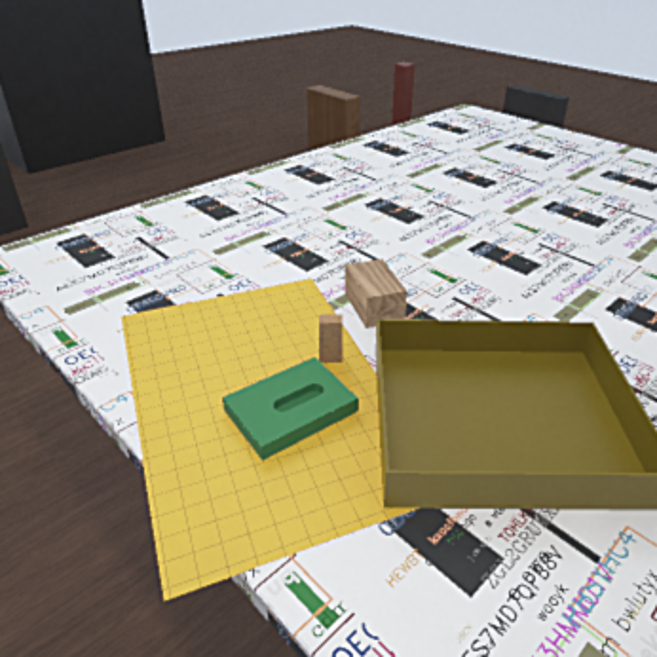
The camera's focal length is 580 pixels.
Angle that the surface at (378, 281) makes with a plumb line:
90°
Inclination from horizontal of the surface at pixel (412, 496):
90°
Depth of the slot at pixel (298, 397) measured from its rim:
1.1 cm
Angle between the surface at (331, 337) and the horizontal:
90°
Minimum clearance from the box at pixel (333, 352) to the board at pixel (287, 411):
1.1 cm
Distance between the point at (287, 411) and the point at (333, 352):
10.5 cm
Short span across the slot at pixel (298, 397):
1.9 cm
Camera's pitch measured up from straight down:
53°
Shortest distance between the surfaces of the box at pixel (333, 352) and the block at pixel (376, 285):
5.8 cm
